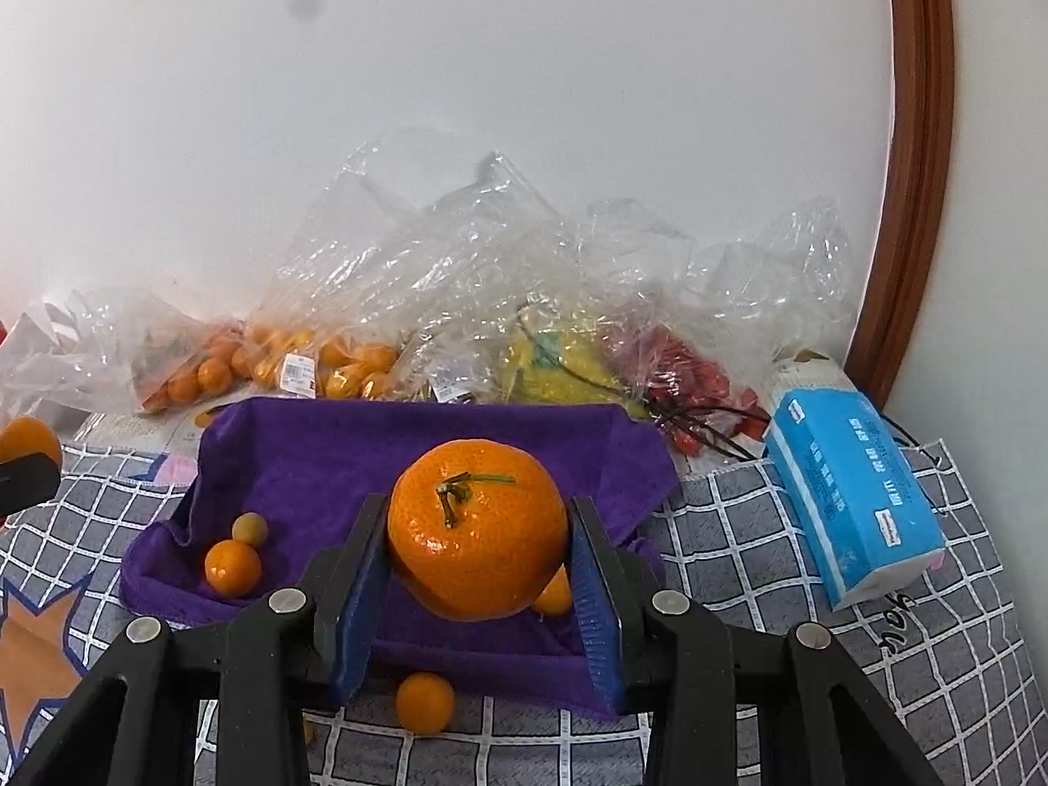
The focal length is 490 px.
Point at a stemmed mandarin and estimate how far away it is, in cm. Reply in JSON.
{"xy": [478, 531], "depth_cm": 9.6}
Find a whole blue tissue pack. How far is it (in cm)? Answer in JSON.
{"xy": [854, 511], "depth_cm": 22.8}
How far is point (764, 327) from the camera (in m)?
0.41
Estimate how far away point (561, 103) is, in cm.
39.1
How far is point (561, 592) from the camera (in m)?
0.26
